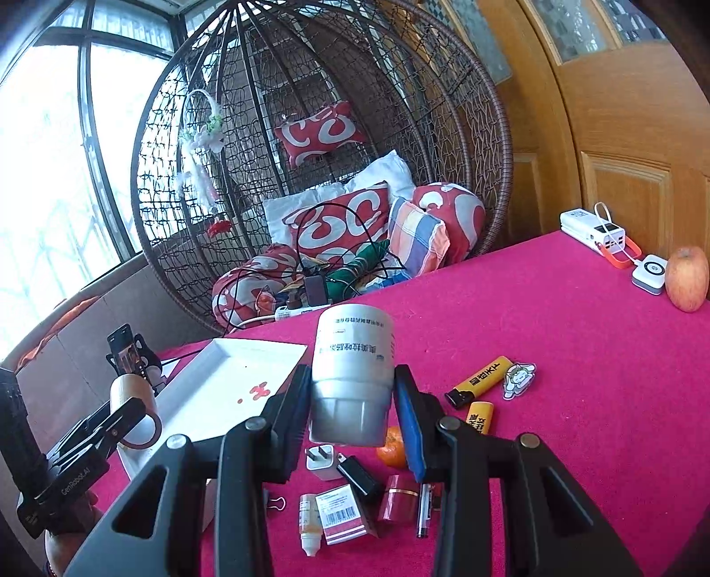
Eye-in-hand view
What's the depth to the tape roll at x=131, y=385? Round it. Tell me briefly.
7 in or so.
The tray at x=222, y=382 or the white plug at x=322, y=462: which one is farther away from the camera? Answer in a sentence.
The tray is the farther one.
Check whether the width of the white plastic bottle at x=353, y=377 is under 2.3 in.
yes
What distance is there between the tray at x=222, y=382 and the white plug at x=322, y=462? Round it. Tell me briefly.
Just about 11 in.
